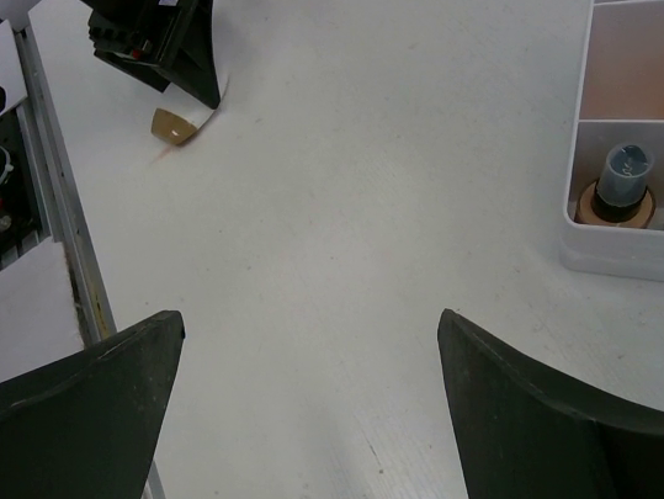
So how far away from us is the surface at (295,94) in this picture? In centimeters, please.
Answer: ~44.5 cm
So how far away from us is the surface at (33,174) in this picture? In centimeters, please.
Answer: ~54.9 cm
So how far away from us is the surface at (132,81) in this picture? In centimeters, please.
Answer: ~54.3 cm
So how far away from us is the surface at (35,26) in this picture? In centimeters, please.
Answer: ~67.1 cm
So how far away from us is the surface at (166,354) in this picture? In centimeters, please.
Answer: ~13.5 cm
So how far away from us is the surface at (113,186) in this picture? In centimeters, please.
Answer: ~49.1 cm
